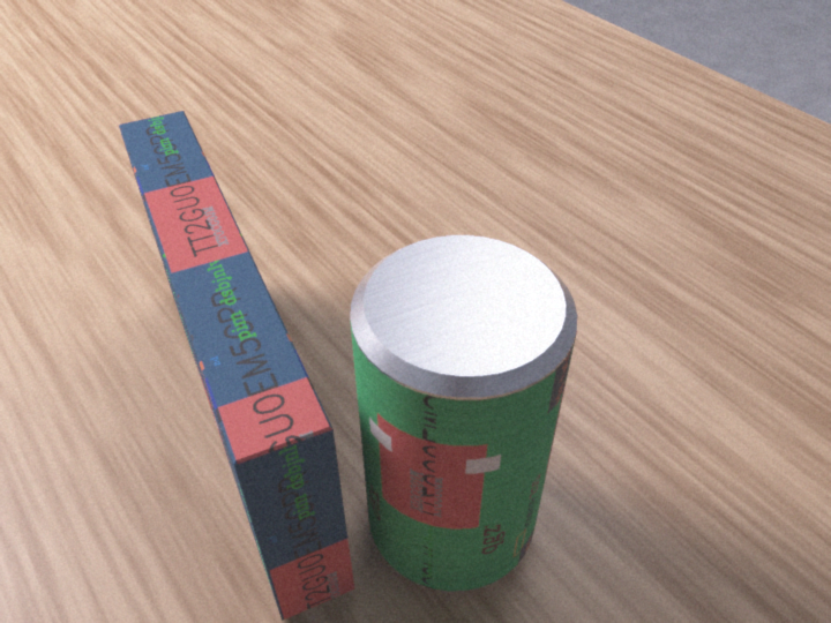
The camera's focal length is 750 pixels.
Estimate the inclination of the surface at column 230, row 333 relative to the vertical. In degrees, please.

90°.

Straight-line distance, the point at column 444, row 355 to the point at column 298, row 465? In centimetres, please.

5.4 centimetres.

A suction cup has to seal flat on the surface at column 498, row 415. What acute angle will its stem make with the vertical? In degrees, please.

90°.

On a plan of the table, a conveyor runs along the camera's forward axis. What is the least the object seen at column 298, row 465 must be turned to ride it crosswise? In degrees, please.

65°.

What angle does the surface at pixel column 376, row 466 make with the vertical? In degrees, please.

0°.

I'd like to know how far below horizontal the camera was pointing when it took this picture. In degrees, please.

45°.

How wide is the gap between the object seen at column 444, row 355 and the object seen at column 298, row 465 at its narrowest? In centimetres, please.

1.3 centimetres.

